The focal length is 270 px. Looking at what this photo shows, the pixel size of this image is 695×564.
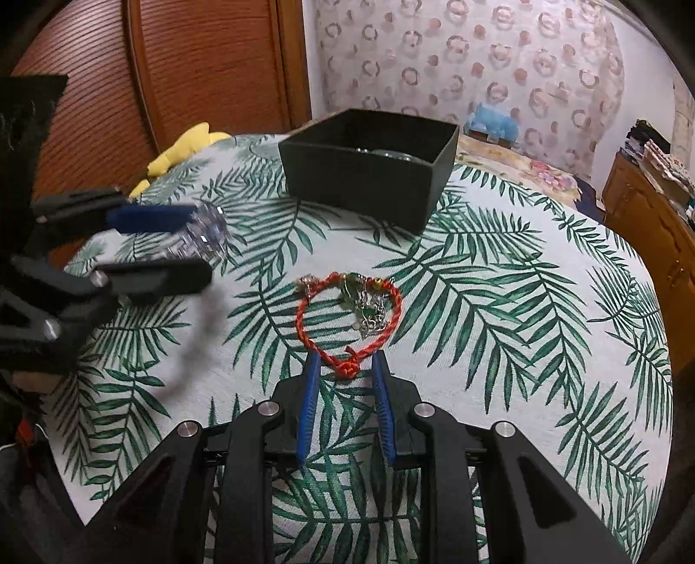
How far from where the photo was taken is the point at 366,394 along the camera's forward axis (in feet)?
0.41

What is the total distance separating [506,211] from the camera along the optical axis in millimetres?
211

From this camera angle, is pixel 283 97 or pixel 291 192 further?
pixel 283 97

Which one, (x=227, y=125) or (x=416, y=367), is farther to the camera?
(x=227, y=125)

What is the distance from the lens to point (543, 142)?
1262 millimetres

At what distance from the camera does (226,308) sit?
0.16m

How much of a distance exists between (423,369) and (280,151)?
0.641 feet

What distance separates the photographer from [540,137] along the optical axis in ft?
4.11

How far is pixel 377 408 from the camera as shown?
99 millimetres

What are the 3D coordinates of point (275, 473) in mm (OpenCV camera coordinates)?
(-33, 84, 101)

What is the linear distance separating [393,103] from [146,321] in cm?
217.8

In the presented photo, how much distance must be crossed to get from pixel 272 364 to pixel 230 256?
0.10 metres

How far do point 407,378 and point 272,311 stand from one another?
8.8 centimetres

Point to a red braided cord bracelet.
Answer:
[350,319]

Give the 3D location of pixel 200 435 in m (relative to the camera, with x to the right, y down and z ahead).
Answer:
(-0.043, 0.043, 0.063)

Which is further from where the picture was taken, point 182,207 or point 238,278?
point 238,278

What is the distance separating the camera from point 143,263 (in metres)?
0.08

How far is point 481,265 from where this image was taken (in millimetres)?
171
